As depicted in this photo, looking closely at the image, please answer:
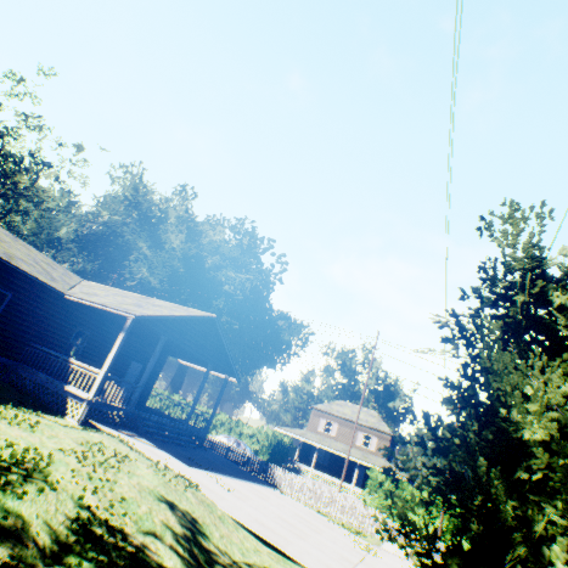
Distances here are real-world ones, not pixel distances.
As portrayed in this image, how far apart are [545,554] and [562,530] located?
289 mm

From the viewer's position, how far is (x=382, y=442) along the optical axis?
49820 millimetres

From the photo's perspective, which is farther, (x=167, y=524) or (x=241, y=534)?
(x=241, y=534)

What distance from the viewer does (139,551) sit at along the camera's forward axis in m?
7.00

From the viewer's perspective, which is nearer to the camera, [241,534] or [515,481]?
[515,481]

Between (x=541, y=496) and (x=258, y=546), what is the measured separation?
30.7 ft

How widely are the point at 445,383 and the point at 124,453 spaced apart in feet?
33.1

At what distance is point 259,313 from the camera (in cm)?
7374

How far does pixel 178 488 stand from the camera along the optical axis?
1071cm

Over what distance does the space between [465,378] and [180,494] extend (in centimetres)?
848

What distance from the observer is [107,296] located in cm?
1942

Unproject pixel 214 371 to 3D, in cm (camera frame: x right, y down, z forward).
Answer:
(-461, 566, 2570)

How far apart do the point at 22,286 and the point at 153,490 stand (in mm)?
11976

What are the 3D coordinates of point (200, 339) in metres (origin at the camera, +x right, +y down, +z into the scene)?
(-4.59, 2.98, 21.07)

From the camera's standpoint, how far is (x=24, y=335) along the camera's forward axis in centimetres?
1712

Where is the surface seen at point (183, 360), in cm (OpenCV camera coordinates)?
(-697, 518, 2670)

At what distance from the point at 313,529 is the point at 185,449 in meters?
6.81

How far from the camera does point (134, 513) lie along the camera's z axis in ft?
26.3

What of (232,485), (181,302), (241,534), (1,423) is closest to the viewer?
(1,423)

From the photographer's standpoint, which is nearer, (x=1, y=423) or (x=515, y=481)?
(x=515, y=481)

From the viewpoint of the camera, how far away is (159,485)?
9.99 m

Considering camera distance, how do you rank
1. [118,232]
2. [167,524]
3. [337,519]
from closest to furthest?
[167,524]
[337,519]
[118,232]

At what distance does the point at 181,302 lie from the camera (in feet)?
243
